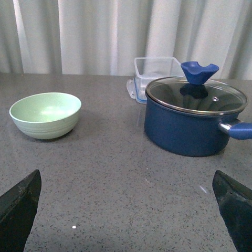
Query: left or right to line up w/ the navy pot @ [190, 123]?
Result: right
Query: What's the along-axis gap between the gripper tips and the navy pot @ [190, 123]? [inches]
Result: 8.2
